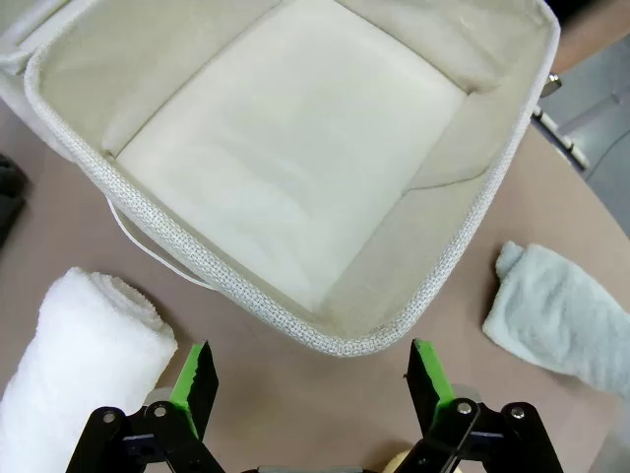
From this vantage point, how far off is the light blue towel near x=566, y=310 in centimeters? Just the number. 22.1
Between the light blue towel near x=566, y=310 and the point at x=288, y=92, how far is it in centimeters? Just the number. 28.1
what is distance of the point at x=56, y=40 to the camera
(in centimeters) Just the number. 12.6
